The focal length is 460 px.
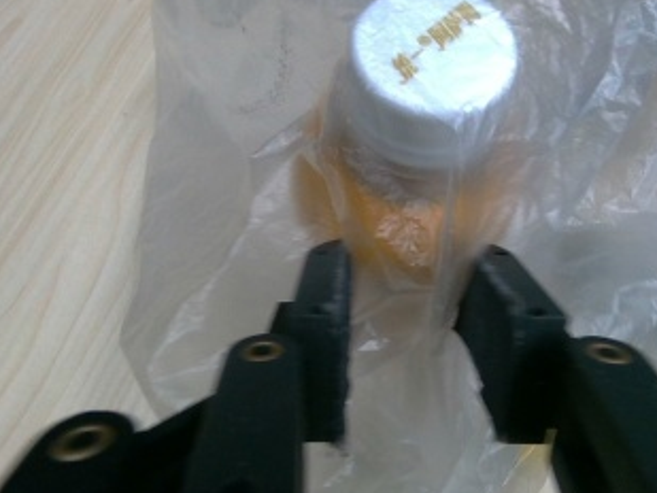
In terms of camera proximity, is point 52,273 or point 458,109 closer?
point 458,109

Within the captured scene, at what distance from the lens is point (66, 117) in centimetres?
27.6

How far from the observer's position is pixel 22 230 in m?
0.25

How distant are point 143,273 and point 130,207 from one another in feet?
0.13

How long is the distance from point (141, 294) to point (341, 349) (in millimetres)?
187

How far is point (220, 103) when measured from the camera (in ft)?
0.86

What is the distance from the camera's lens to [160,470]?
0.204ft

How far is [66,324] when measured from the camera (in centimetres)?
23.5

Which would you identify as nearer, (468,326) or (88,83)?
(468,326)

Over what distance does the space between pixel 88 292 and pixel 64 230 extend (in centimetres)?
3.8

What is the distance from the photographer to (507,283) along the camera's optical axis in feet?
0.27

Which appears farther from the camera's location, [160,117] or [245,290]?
[160,117]

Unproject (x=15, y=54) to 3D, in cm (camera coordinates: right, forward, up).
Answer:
(-18.8, 29.3, 11.6)

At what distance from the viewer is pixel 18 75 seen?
0.29 m

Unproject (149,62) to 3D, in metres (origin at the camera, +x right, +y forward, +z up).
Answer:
(-0.107, 0.287, 0.111)

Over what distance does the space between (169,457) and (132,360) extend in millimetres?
181

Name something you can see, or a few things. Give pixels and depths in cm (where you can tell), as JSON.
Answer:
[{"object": "orange bottle", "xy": [409, 194], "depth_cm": 8.2}, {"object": "clear plastic bag", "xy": [604, 207]}, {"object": "white cap", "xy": [436, 58]}]

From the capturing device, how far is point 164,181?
25.8 cm
